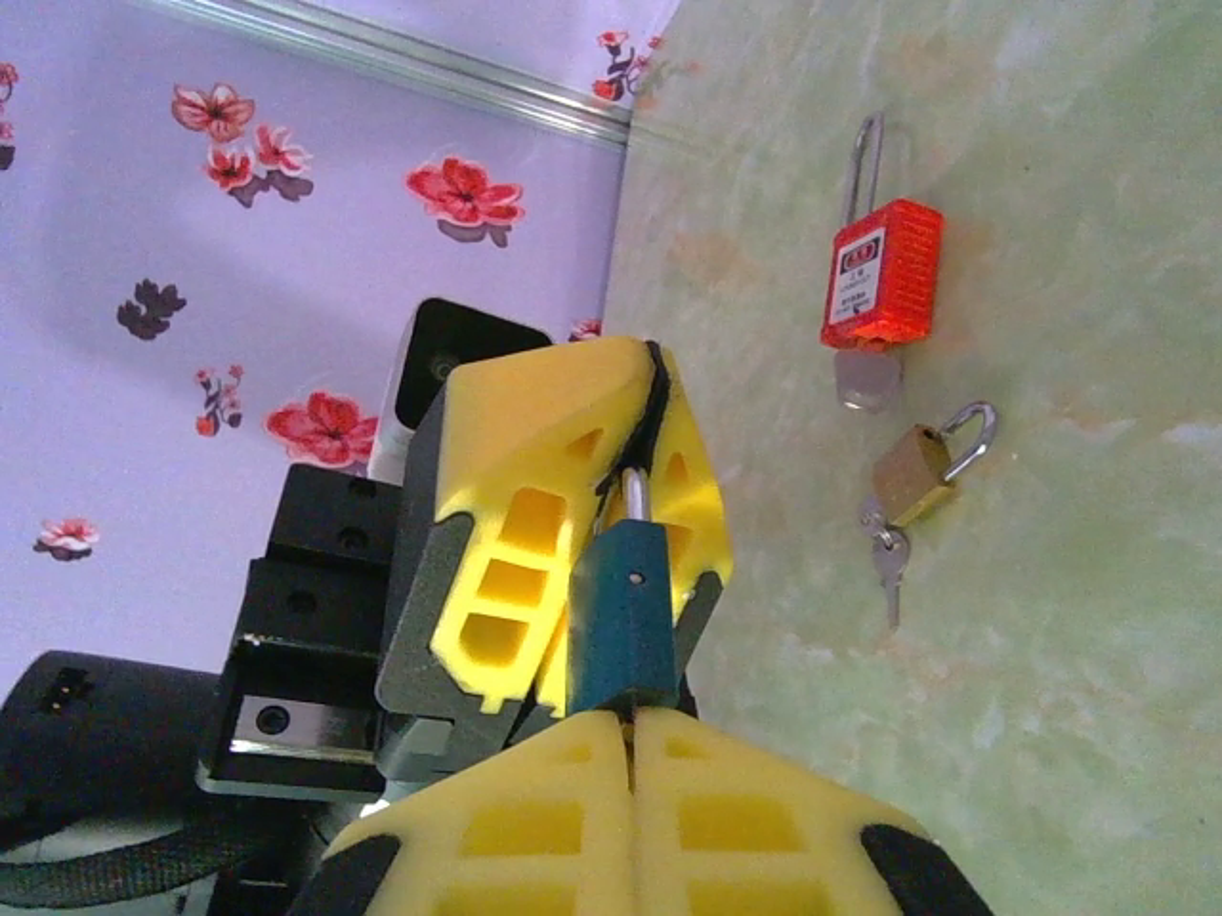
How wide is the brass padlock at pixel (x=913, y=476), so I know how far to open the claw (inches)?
The brass padlock at pixel (x=913, y=476): about 0.8 in.
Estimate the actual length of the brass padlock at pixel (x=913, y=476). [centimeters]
It's about 4.7 cm long.
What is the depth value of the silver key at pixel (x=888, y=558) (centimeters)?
Around 25.5 cm.
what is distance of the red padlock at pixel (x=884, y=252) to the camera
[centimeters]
Estimated at 25.5 cm.
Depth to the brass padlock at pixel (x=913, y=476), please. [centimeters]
23.6 cm, roughly.
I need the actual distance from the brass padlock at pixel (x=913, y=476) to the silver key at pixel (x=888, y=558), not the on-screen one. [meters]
~0.035 m
